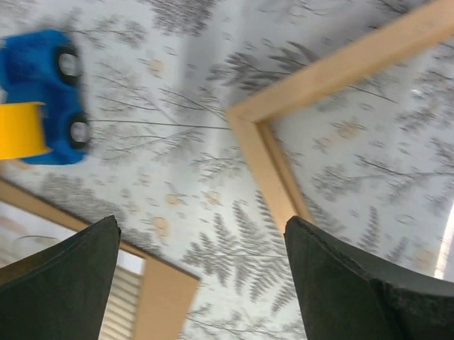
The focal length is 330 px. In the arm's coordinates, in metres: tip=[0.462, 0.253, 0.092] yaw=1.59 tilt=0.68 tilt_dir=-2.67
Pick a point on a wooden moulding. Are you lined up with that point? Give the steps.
Wooden moulding: at (442, 19)
Spot straight below the gripper: (243, 179)
Offset right in the image ≈ 0.098 m
Offset up in the image ≈ 0.091 m
Image right, in the arm's axes = (cos(yaw), sin(yaw)) = (cos(1.59), sin(1.59)) = (-0.019, 1.000)
Image up, in the arm's axes = (-sin(yaw), cos(yaw)) = (-1.000, -0.019)
Move = offset right × image right + offset up × image up = 0.098 × (-0.019, 1.000) + 0.091 × (-1.000, -0.019) = (-0.093, 0.096) m
Goal = tip + move = (0.462, 0.253) + (-0.093, 0.096) = (0.369, 0.349) m
Distance to move = √((-0.093)² + 0.096²) = 0.134 m
Lined up (within 0.02 m)? 0.134 ≥ 0.02, so no
